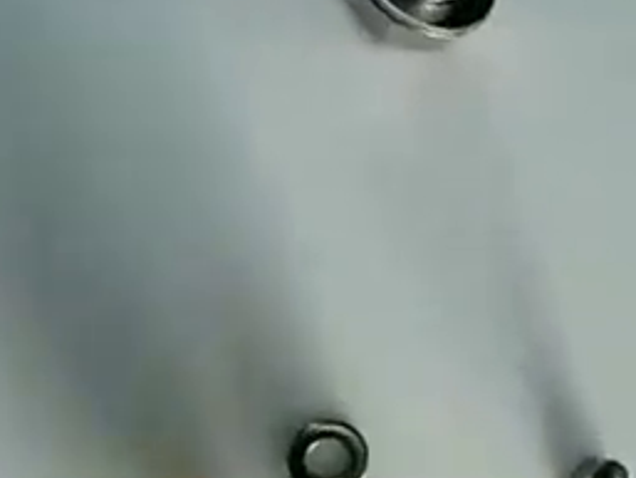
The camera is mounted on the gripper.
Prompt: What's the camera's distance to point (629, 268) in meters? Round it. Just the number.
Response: 0.14

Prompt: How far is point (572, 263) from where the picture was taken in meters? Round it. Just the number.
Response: 0.13

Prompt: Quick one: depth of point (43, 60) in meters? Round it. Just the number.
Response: 0.12

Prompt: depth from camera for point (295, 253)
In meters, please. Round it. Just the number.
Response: 0.12

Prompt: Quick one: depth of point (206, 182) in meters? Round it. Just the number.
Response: 0.12

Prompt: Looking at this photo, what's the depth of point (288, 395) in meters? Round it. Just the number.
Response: 0.12

